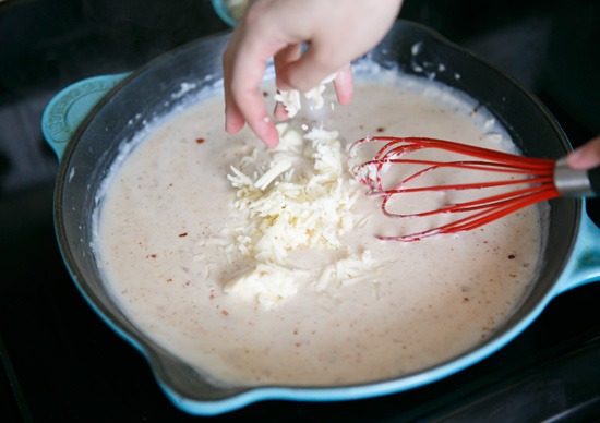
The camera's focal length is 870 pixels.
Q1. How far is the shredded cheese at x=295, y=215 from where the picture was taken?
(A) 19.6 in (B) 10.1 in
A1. A

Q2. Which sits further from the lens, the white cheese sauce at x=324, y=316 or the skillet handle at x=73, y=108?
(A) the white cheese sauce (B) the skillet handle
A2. B

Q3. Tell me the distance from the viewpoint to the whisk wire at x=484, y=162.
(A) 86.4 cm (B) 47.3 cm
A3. B

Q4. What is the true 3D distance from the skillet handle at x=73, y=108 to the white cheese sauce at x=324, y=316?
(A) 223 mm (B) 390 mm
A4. A

